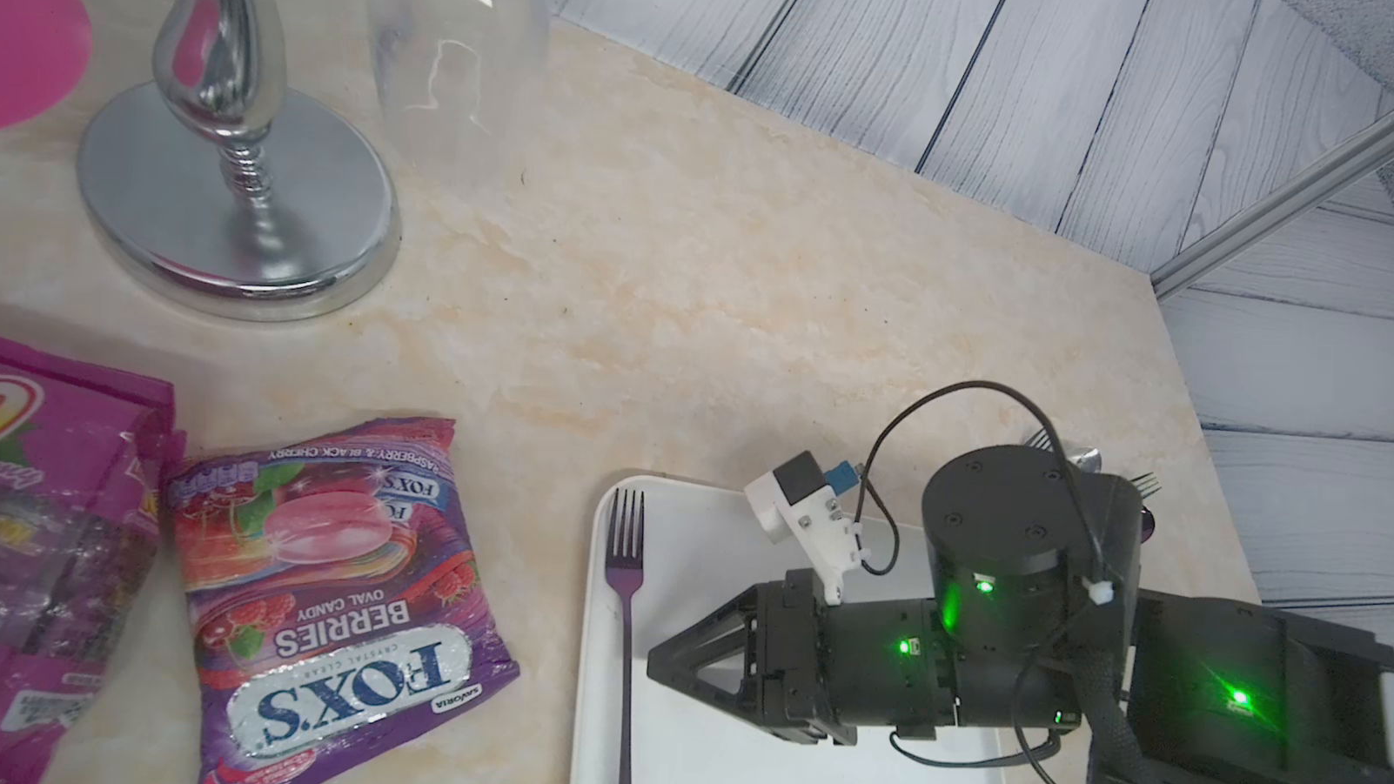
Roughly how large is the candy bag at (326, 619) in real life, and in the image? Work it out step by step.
True span ~ 14.5 cm
Opposite edges: (281, 448), (364, 759)
Span in pixels = sqrt((364 - 281)**2 + (759 - 448)**2) = 322 px
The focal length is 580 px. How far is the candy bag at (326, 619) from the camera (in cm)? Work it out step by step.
Distance from the camera = focal length * true span / span in pixels = 580 * 14.5 / 322 = 26.1 cm
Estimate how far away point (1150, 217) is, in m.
0.763
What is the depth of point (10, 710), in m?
0.202
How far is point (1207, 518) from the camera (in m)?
0.646
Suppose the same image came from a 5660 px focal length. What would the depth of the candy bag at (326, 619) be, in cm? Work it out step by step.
Distance from the camera = focal length * true span / span in pixels = 5660 * 14.5 / 322 = 254.9 cm
